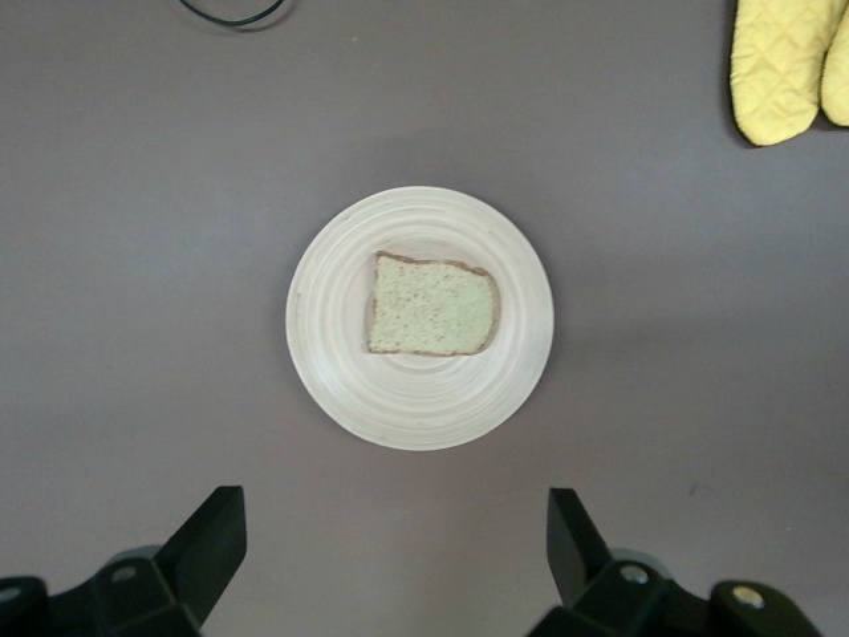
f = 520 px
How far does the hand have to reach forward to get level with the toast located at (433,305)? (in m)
The toast located at (433,305) lies ahead of the gripper tips, along the gripper axis, by 0.432 metres.
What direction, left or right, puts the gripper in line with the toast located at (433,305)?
The toast located at (433,305) is positioned to the gripper's right.
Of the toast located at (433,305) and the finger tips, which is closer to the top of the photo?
The toast located at (433,305) is closer to the top edge than the finger tips.
